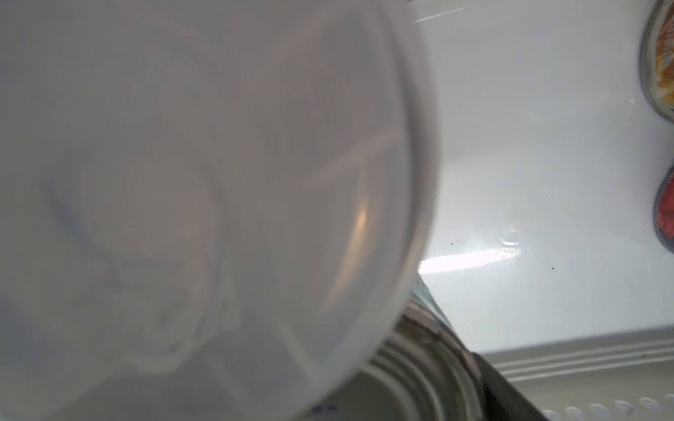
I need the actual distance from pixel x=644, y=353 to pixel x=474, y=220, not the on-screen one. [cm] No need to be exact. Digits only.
15

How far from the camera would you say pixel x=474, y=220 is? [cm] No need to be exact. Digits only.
17

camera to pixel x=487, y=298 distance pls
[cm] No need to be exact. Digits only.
18

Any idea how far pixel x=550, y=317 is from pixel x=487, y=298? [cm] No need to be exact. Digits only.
4

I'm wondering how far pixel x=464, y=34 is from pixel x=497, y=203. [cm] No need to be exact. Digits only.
9

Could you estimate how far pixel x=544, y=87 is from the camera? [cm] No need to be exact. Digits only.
15

